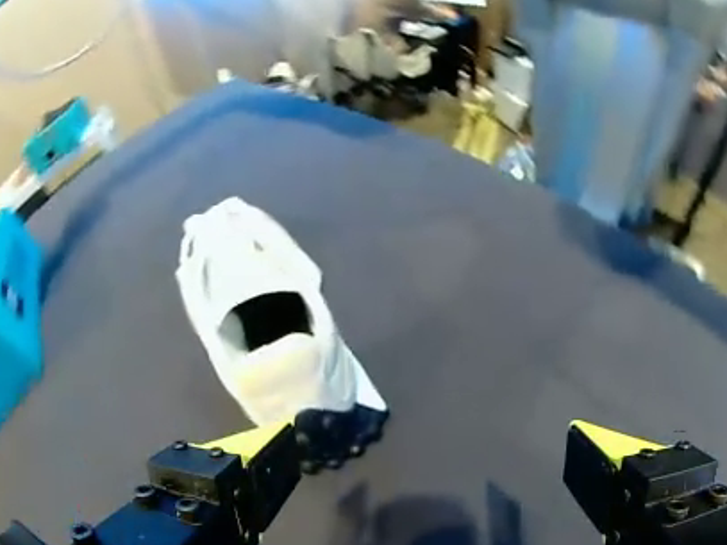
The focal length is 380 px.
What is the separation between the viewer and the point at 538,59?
2.020 feet

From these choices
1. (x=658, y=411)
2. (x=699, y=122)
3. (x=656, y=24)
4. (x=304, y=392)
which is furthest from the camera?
(x=699, y=122)

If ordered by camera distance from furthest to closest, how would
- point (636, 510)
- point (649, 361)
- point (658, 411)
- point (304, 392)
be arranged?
point (649, 361) > point (658, 411) > point (304, 392) > point (636, 510)

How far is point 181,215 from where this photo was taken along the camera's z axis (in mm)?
511

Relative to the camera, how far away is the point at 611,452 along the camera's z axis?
2.79 inches

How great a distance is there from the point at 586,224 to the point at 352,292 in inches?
10.53

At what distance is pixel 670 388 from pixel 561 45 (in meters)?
0.60

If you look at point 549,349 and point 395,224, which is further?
point 395,224

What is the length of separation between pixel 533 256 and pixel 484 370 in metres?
0.14

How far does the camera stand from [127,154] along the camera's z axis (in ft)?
2.49

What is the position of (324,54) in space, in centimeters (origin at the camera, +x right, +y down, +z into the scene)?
(-30.2, -135.7, 209.1)

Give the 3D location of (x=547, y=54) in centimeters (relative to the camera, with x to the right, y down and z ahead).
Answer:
(33.5, -43.2, 58.1)

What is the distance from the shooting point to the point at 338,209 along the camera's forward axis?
0.45 metres

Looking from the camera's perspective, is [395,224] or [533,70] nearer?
[395,224]

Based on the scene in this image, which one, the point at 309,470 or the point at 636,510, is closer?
the point at 636,510

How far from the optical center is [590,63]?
0.48 metres

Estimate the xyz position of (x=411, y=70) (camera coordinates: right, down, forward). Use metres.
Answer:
(0.231, -1.153, 1.929)

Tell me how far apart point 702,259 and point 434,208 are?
1.56 meters

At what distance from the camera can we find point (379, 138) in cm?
55.1

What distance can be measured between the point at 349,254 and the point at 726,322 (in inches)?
16.05

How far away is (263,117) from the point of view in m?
0.70

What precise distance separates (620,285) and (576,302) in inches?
2.28

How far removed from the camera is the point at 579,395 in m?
0.25
